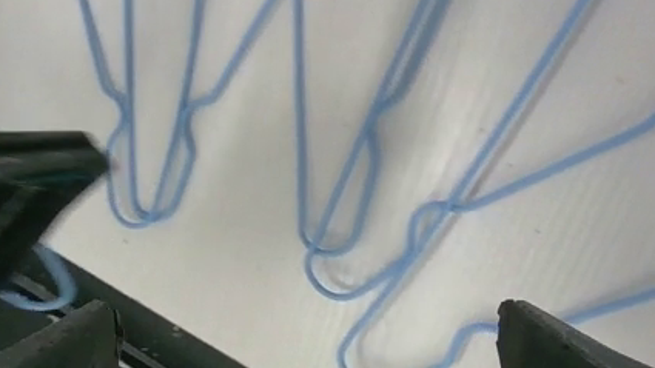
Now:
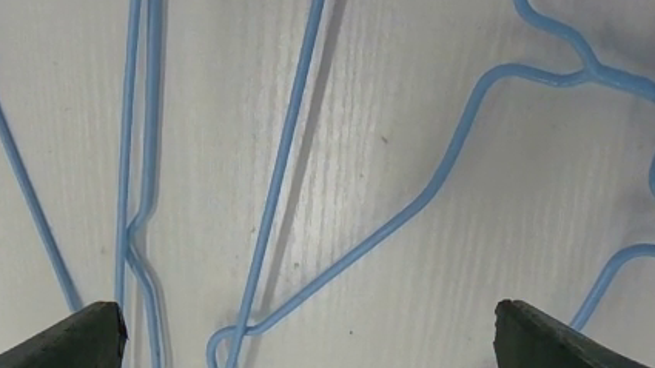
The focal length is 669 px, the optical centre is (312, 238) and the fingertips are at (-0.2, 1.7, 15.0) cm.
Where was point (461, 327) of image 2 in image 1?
[635, 243]
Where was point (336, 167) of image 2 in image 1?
[572, 95]
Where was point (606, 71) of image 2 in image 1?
out of view
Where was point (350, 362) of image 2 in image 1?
[529, 254]
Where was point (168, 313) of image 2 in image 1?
[383, 184]
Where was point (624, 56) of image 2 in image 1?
out of view
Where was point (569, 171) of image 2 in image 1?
out of view
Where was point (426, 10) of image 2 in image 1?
out of view
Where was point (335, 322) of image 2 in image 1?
[525, 219]
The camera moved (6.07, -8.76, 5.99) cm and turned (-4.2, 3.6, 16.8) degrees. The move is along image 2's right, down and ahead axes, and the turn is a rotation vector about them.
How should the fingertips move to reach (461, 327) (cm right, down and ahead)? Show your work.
Same point in image 1: (635, 243)
Lens distortion: small
Corrected for the turn = (635, 243) rotated by (4.2, -3.6, -16.8) degrees = (568, 109)
Parallax in y = 109 − 327 = -218 px
Pixels from centre = 109 − 238 = -129 px
Depth = (focal length × move down − pixels from centre × move ahead) ÷ parallax = (669 × (-8.76) − (-129) × 5.99) ÷ (-218) = (-5860.44 − (-772.71)) ÷ (-218) = -5087.73 ÷ (-218) = 23.3 cm
Right of the camera = (x − centre x) × depth ÷ focal length = (461 − 312) × 23.3 ÷ 669 = 5.2 cm
Down from the camera = (y − centre y) × depth ÷ focal length = (327 − 238) × 23.3 ÷ 669 = 3.1 cm
From the fingertips = (right, down, depth) − fingertips = (5.2, 3.1, 23.3) − (-0.2, 1.7, 15.0) = (5.4, 1.4, 8.3) cm
Between the fingers? no
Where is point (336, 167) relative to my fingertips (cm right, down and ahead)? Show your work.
Same point in image 1: (572, 95)
Lens distortion: small
Corrected for the turn = (572, 95) rotated by (4.2, -3.6, -16.8) degrees = (471, -17)
Parallax in y = -17 − 167 = -184 px
Pixels from centre = -17 − 238 = -255 px
Depth = (focal length × move down − pixels from centre × move ahead) ÷ parallax = (669 × (-8.76) − (-255) × 5.99) ÷ (-184) = (-5860.44 − (-1527.45)) ÷ (-184) = -4332.99 ÷ (-184) = 23.5 cm
Right of the camera = (x − centre x) × depth ÷ focal length = (336 − 312) × 23.5 ÷ 669 = 0.8 cm
Down from the camera = (y − centre y) × depth ÷ focal length = (167 − 238) × 23.5 ÷ 669 = -2.5 cm
From the fingertips = (right, down, depth) − fingertips = (0.8, -2.5, 23.5) − (-0.2, 1.7, 15.0) = (1.0, -4.2, 8.5) cm
Between the fingers? no
